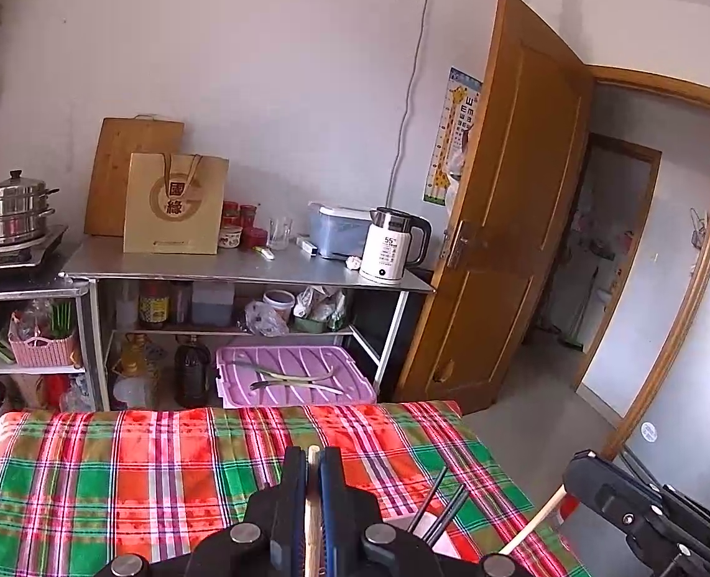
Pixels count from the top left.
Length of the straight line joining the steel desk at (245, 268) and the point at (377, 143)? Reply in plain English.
Measured point to point, the steel desk at (245, 268) and the point at (377, 143) are 0.83 meters apart.
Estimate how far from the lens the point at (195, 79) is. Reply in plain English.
The scene depth at the point at (195, 79) is 1.18 meters.
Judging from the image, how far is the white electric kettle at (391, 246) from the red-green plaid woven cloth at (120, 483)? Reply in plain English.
The distance from the white electric kettle at (391, 246) to the red-green plaid woven cloth at (120, 483) is 1.05 meters.
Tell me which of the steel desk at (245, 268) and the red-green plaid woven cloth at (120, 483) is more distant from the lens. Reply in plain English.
Between the red-green plaid woven cloth at (120, 483) and the steel desk at (245, 268), the one that lies farther from the camera is the steel desk.
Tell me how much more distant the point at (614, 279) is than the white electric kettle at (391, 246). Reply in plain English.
How much farther the point at (614, 279) is than the white electric kettle at (391, 246) from the camera: 2.08 meters.
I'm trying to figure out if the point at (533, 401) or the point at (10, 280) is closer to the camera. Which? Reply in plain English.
Out of the point at (533, 401) and the point at (10, 280), closest to the camera is the point at (10, 280).
